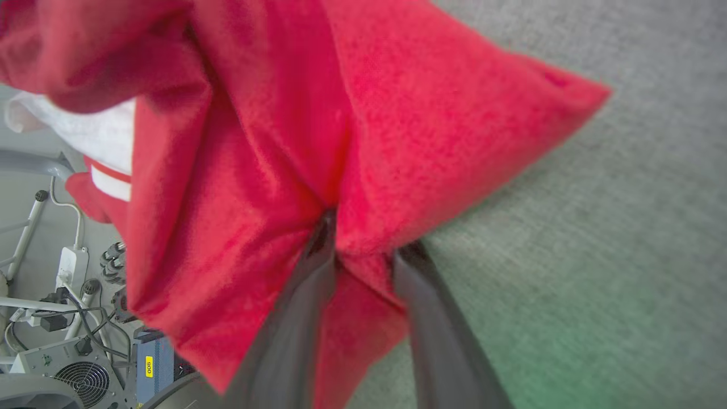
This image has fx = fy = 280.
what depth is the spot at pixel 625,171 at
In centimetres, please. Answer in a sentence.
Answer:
The camera sees the spot at pixel 625,171 at a depth of 6.1 centimetres.
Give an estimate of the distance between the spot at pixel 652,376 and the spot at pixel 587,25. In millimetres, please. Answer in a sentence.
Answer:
The real-world distance between the spot at pixel 652,376 and the spot at pixel 587,25 is approximately 84 millimetres.
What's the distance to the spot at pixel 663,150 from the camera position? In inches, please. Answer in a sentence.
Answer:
In camera coordinates, the spot at pixel 663,150 has a depth of 2.3 inches.
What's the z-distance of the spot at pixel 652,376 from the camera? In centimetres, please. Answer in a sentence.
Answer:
The camera sees the spot at pixel 652,376 at a depth of 6.0 centimetres.
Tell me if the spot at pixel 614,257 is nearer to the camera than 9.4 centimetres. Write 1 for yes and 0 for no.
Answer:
1
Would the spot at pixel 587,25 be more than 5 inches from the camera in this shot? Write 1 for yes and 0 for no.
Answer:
0
